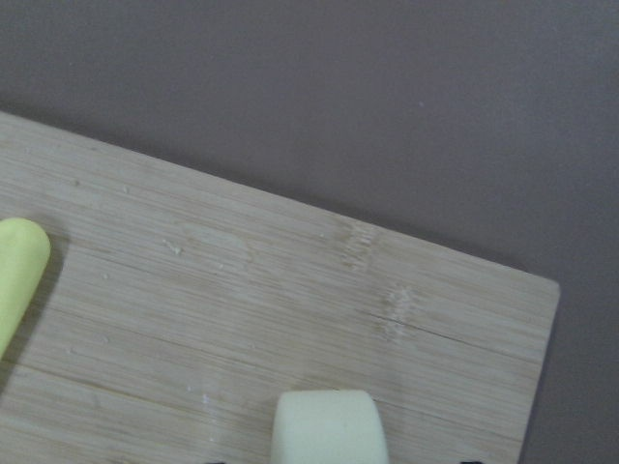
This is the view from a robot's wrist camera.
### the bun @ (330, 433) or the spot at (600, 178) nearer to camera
The bun @ (330, 433), by the look of it.

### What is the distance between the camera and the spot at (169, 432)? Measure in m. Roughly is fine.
I'd say 0.16 metres.

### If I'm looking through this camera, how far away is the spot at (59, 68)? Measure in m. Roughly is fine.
Approximately 0.18 metres.

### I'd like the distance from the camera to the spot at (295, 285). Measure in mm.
Maybe 169 millimetres.

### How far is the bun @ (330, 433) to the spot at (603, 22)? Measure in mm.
My estimate is 212 millimetres.

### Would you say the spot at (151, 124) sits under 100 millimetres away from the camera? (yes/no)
No.

